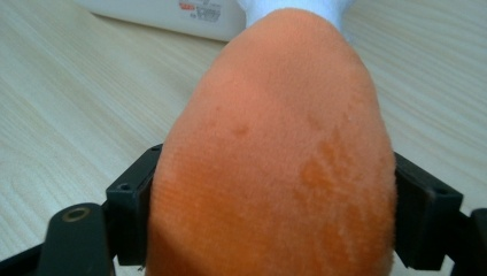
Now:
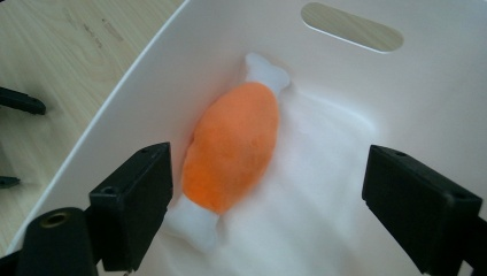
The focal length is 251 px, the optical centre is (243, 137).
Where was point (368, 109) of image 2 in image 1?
out of view
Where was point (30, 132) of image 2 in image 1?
out of view
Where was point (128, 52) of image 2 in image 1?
out of view
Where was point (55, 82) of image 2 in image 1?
out of view
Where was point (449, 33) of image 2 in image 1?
out of view
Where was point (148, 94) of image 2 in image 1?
out of view
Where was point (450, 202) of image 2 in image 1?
on the gripper
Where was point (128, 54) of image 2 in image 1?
out of view
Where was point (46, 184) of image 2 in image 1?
out of view
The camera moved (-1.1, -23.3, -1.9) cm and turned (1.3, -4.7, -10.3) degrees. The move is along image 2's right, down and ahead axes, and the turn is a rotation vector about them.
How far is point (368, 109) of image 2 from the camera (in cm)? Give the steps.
Match in image 1: out of view, so can't triangulate
Depth ≈ 27.0 cm
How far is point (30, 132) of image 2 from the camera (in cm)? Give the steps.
Match in image 1: out of view, so can't triangulate
Depth ≈ 28.2 cm
